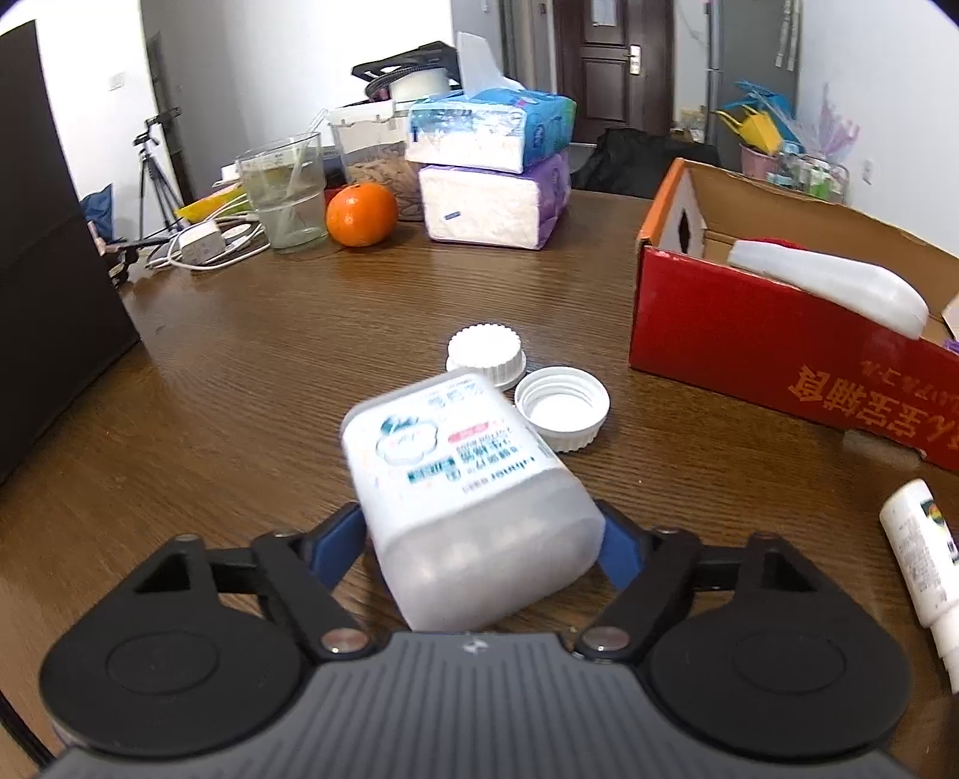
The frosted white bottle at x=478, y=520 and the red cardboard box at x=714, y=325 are 5.8 in apart.
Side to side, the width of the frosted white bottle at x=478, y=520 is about 2.2 in.
